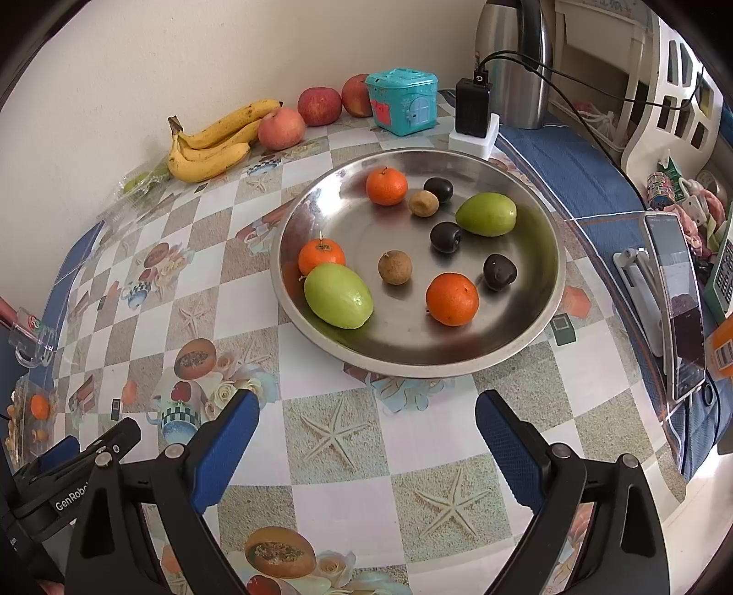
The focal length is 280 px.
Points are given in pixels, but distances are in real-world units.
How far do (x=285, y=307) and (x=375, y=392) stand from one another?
82mm

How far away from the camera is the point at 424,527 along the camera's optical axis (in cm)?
13.2

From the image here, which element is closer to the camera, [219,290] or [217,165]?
[219,290]

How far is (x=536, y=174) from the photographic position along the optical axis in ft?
0.847

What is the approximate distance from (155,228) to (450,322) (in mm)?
431

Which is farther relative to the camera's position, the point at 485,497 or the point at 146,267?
the point at 146,267

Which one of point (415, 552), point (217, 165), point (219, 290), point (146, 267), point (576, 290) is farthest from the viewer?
point (217, 165)

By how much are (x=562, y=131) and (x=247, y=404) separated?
0.552m

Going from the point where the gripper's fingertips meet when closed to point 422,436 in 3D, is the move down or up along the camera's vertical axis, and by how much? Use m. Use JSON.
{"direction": "down", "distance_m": 0.040}

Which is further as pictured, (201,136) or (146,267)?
(201,136)

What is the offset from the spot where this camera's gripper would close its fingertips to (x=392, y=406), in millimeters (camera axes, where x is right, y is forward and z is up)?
(17, 45, -23)

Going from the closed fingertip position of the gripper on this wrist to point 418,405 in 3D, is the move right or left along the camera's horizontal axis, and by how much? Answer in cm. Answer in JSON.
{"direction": "right", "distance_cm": 3.3}

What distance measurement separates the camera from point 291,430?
176 mm

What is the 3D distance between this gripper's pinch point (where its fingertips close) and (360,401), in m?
0.054

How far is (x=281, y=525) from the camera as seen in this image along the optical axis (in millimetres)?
143

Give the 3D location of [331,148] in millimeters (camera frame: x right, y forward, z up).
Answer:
(-45, 328, 222)

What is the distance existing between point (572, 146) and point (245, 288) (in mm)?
489

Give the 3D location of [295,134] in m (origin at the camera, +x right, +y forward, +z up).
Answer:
(-0.100, 0.334, 0.257)

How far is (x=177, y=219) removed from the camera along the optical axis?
32.5 cm

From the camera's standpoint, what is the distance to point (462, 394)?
0.170m

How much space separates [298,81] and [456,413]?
0.549m

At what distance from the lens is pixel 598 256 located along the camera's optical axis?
0.197 meters

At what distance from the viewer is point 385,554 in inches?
4.97

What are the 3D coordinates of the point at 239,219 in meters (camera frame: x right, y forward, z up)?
(-0.146, 0.291, 0.111)

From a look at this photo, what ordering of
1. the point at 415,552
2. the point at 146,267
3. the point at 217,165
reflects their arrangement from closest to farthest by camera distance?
1. the point at 415,552
2. the point at 146,267
3. the point at 217,165

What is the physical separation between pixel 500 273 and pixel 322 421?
6.38 inches

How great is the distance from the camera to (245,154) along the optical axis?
13.79 inches
